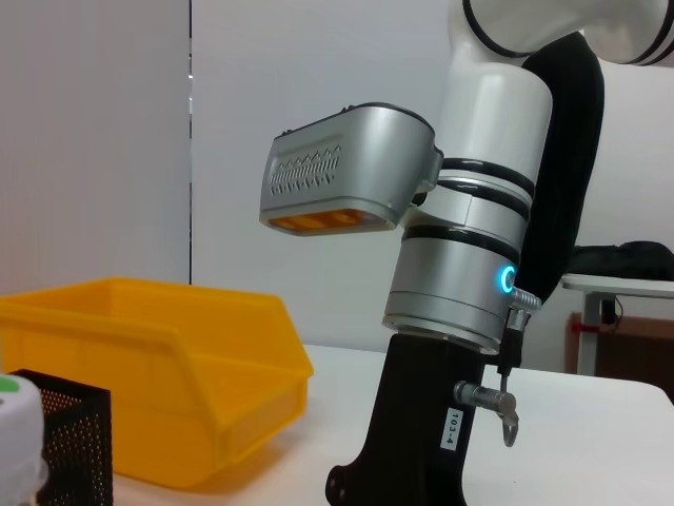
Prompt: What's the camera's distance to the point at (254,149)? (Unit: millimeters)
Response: ~854 millimeters

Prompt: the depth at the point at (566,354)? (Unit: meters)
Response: ~2.780 meters

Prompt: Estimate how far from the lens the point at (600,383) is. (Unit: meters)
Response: ~0.731 meters

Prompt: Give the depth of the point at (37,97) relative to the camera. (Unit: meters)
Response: ~0.599 meters

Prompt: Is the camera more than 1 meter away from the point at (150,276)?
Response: Nope

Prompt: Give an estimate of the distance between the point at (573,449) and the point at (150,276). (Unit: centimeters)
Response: ~51.5 centimeters

